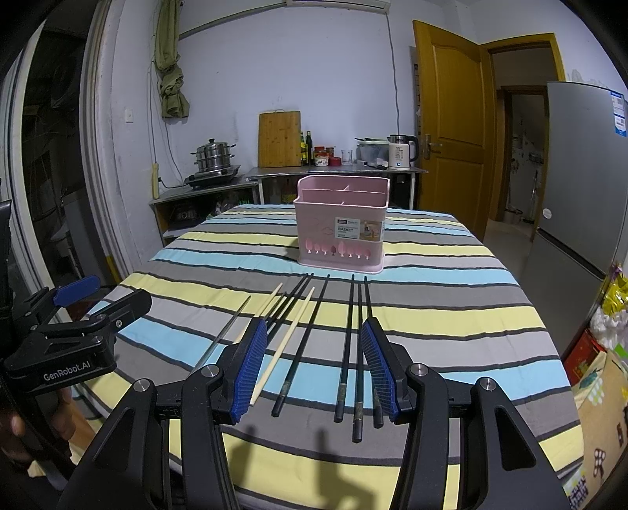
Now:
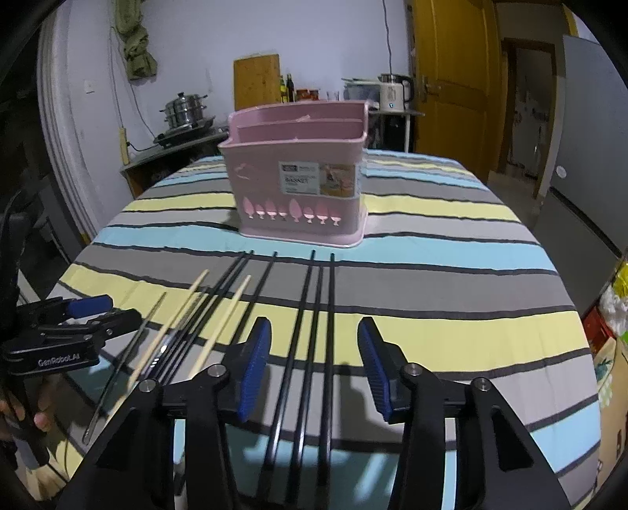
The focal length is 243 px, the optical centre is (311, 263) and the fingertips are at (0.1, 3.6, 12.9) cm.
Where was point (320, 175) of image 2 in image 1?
[360, 227]
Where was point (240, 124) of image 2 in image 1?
[304, 187]
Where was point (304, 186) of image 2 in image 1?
[349, 233]
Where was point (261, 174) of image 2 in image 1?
[320, 224]
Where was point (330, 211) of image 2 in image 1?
[364, 250]
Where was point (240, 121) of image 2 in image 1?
[303, 185]
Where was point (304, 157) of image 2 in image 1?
[351, 216]
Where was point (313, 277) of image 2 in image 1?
[354, 290]
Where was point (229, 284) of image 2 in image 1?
[300, 292]
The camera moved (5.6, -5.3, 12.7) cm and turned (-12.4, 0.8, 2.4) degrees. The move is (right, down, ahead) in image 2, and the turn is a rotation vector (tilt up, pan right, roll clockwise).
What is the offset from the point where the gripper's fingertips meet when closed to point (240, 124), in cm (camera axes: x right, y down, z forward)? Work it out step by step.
Same point in image 1: (304, 187)
Lens distortion: too large to triangulate
Depth ~ 23.9 cm
Right of the camera ~ -8.3 cm
Down from the camera ~ -16.2 cm
From the fingertips = (right, down, depth) - fingertips = (-8.3, -16.2, 23.9) - (0.1, 3.6, 12.9) = (-8.4, -19.8, 11.0) cm
Would closing now pinch that exact spot? no
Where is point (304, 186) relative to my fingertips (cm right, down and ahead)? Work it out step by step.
Same point in image 1: (349, 233)
Lens distortion: small
Corrected for the turn = (349, 233) rotated by (12.4, -0.8, -2.4) degrees = (345, 176)
Disparity in x = 345 - 304 = 41 px
Pixels from centre = 345 - 311 = 34 px
Depth = (focal length * move right - pixels from centre * move ahead) / disparity = (243 * 5.6 - 34 * 12.7) / 41 = (1360.8 - 431.8) / 41 = 929 / 41 = 22.7 cm
Right of the camera ~ -0.7 cm
Down from the camera ~ -7.5 cm
From the fingertips = (right, down, depth) - fingertips = (-0.7, -7.5, 22.7) - (0.1, 3.6, 12.9) = (-0.8, -11.1, 9.8) cm
Would closing now pinch that exact spot? no
